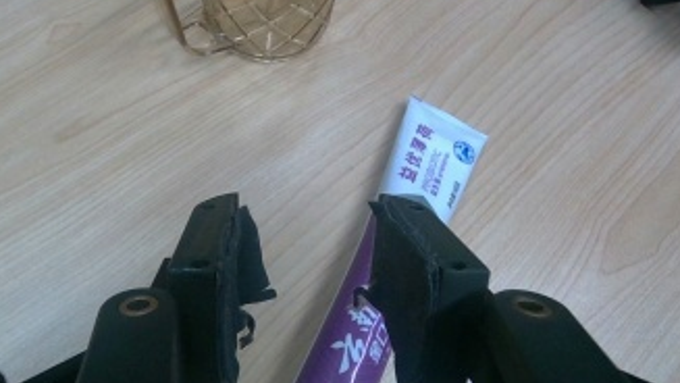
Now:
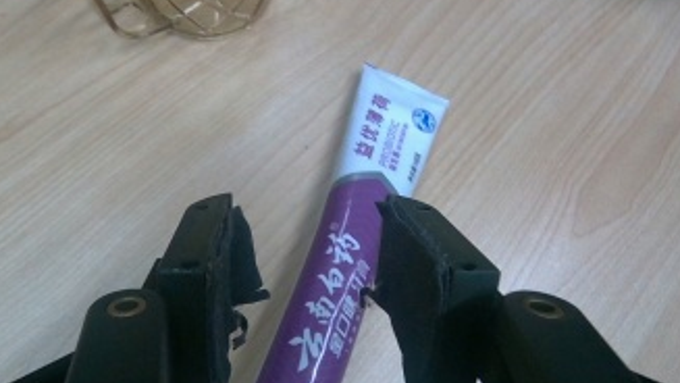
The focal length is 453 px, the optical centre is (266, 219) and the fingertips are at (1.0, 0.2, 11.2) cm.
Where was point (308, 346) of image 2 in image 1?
[350, 351]
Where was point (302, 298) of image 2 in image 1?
[343, 307]
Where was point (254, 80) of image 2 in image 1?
[306, 102]
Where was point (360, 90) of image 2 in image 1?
[406, 119]
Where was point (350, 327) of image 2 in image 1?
[388, 337]
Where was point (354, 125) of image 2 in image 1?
[399, 151]
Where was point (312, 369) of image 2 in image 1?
[352, 372]
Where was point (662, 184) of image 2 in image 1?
out of view
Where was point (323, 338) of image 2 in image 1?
[363, 344]
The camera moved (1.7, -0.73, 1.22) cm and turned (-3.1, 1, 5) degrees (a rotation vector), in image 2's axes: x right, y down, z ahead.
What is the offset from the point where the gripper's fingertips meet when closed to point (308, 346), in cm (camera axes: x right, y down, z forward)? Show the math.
Same point in image 1: (350, 351)
Lens distortion: small
Corrected for the turn = (350, 351) rotated by (3.1, -1, -5) degrees = (351, 317)
Disparity in x = 351 - 308 = 43 px
Pixels from centre = 351 - 266 = 85 px
Depth = (focal length × move right - pixels from centre × move ahead) / disparity = (453 × 1.7 - 85 × 1.22) / 43 = (770.1 - 103.7) / 43 = 666.4 / 43 = 15.5 cm
Right of the camera = (x - centre x) × depth / focal length = (308 - 266) × 15.5 / 453 = 1.4 cm
Down from the camera = (y - centre y) × depth / focal length = (346 - 219) × 15.5 / 453 = 4.3 cm
Offset = (right, down, depth) - fingertips = (1.4, 4.3, 15.5) - (1.0, 0.2, 11.2) = (0.4, 4.1, 4.3) cm
Would the fingertips close on that exact spot? no
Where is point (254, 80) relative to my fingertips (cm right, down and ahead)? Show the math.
Same point in image 1: (306, 102)
Lens distortion: small
Corrected for the turn = (306, 102) rotated by (3.1, -1, -5) degrees = (287, 73)
Disparity in x = 287 - 254 = 33 px
Pixels from centre = 287 - 266 = 21 px
Depth = (focal length × move right - pixels from centre × move ahead) / disparity = (453 × 1.7 - 21 × 1.22) / 33 = (770.1 - 25.62) / 33 = 744.48 / 33 = 22.6 cm
Right of the camera = (x - centre x) × depth / focal length = (254 - 266) × 22.6 / 453 = -0.6 cm
Down from the camera = (y - centre y) × depth / focal length = (80 - 219) × 22.6 / 453 = -6.9 cm
Offset = (right, down, depth) - fingertips = (-0.6, -6.9, 22.6) - (1.0, 0.2, 11.2) = (-1.6, -7.1, 11.4) cm
Would the fingertips close on that exact spot? no
